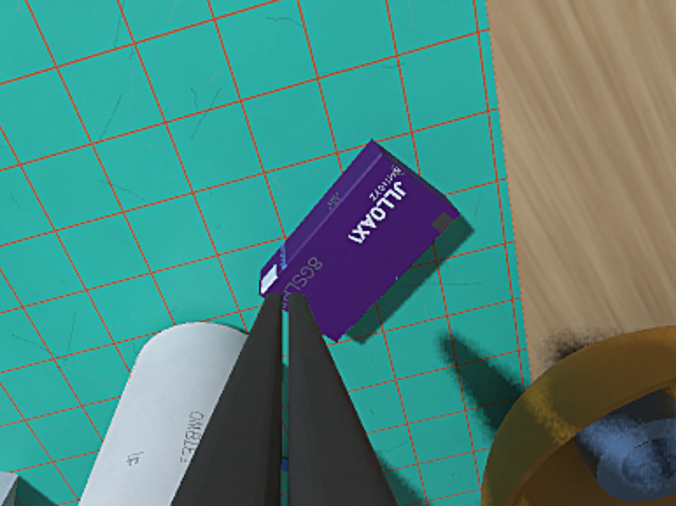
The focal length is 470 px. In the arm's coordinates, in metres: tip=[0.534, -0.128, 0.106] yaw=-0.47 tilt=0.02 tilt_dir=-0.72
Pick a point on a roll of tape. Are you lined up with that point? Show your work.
Roll of tape: at (648, 459)
Where the gripper would land: (282, 163)
Gap right in the image ≈ 0.192 m
Gap up in the image ≈ -0.158 m
Image right, in the arm's axes = (cos(yaw), sin(yaw)) = (cos(-0.47), sin(-0.47)) = (0.892, -0.453)
Image up, in the arm's axes = (-sin(yaw), cos(yaw)) = (0.453, 0.892)
Move = gap right * image right + gap up * image up = 0.192 * (0.892, -0.453) + (-0.158) * (0.453, 0.892) = (0.100, -0.228) m
Goal = tip + move = (0.534, -0.128) + (0.100, -0.228) = (0.634, -0.356) m
Distance to move = sqrt(0.100^2 + (-0.228)^2) = 0.249 m
Lined up (within 0.02 m)? 0.249 >= 0.02, so no
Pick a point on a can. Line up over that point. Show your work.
Can: at (142, 463)
Where the gripper would land: (282, 163)
Gap right in the image ≈ -0.045 m
Gap up in the image ≈ -0.077 m
Image right, in the arm's axes = (cos(yaw), sin(yaw)) = (cos(-0.47), sin(-0.47)) = (0.892, -0.453)
Image up, in the arm's axes = (-sin(yaw), cos(yaw)) = (0.453, 0.892)
Move = gap right * image right + gap up * image up = -0.045 * (0.892, -0.453) + (-0.077) * (0.453, 0.892) = (-0.075, -0.048) m
Goal = tip + move = (0.534, -0.128) + (-0.075, -0.048) = (0.459, -0.176) m
Distance to move = sqrt((-0.075)^2 + (-0.048)^2) = 0.089 m
Already lined up (within 0.02 m)? 0.089 >= 0.02, so no
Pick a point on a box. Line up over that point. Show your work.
Box: at (358, 240)
Where the gripper would land: (282, 163)
Gap right in the image ≈ 0.030 m
Gap up in the image ≈ -0.025 m
Image right, in the arm's axes = (cos(yaw), sin(yaw)) = (cos(-0.47), sin(-0.47)) = (0.892, -0.453)
Image up, in the arm's axes = (-sin(yaw), cos(yaw)) = (0.453, 0.892)
Move = gap right * image right + gap up * image up = 0.030 * (0.892, -0.453) + (-0.025) * (0.453, 0.892) = (0.015, -0.036) m
Goal = tip + move = (0.534, -0.128) + (0.015, -0.036) = (0.549, -0.164) m
Distance to move = sqrt(0.015^2 + (-0.036)^2) = 0.039 m
Already lined up (within 0.02 m)? 0.039 >= 0.02, so no
